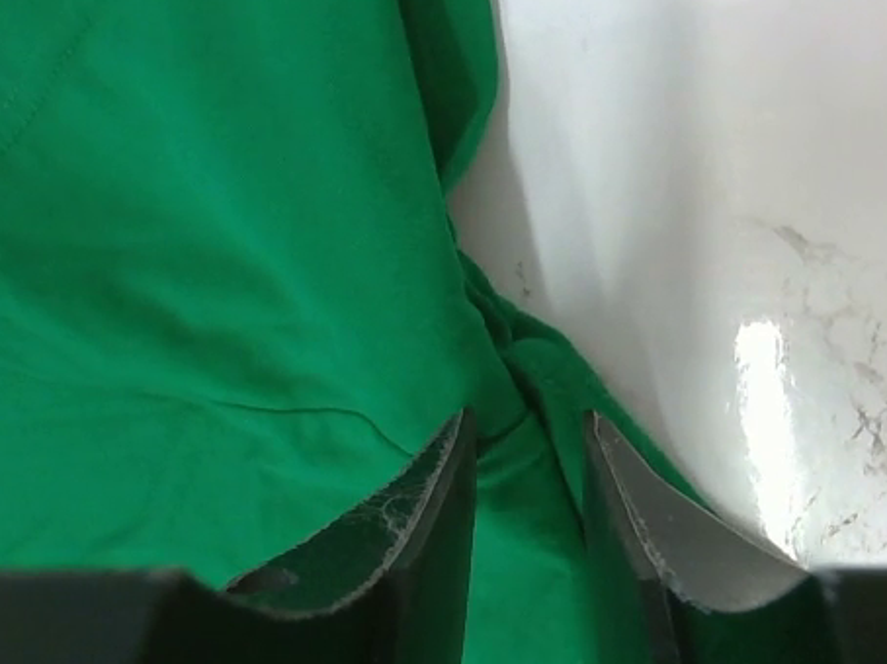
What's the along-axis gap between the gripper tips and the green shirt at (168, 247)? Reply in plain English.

4.7 centimetres ahead.

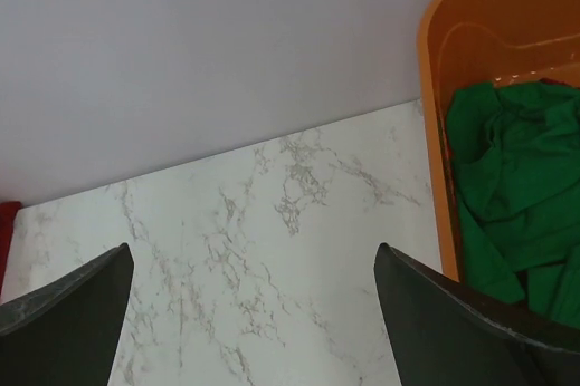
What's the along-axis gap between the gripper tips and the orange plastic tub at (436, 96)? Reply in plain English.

19.3 centimetres ahead.

